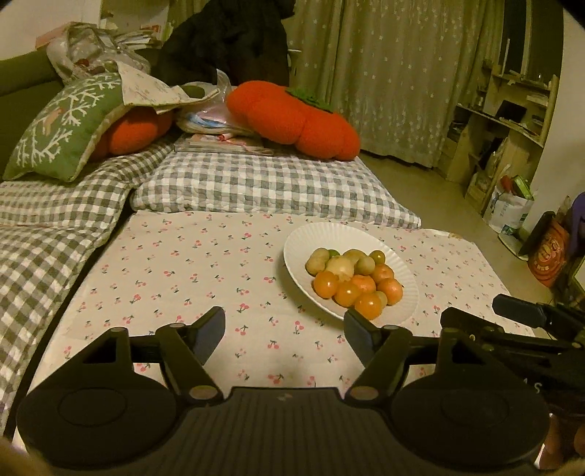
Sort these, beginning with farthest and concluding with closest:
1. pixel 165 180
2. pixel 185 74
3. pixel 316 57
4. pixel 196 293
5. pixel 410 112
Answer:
pixel 410 112
pixel 316 57
pixel 185 74
pixel 165 180
pixel 196 293

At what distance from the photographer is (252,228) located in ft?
1.558

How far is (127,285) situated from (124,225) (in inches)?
6.35

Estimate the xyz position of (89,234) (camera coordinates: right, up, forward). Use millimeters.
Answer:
(-315, 27, 359)

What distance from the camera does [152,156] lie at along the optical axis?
59.5 cm

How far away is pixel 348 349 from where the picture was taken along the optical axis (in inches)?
12.21

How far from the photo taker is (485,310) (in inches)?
14.95

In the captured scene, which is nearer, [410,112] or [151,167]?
[151,167]

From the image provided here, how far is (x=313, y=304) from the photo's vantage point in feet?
1.187

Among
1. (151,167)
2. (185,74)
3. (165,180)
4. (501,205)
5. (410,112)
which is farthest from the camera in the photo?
(410,112)

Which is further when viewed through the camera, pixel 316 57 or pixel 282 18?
pixel 316 57

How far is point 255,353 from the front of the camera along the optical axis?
0.295m

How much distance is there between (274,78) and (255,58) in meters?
0.134

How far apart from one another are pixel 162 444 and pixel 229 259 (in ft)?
1.243

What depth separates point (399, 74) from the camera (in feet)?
5.423

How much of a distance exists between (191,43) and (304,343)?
4.148ft

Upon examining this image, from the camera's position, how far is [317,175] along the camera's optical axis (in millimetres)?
546

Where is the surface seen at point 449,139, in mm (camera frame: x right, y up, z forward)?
(1437, 965, 1903)

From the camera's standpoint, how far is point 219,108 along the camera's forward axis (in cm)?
64.9

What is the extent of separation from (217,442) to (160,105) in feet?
2.186

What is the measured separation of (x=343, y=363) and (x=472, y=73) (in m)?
2.719

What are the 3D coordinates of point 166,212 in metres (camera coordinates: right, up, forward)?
(-0.225, 0.073, 0.484)

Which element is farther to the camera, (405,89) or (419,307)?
(405,89)
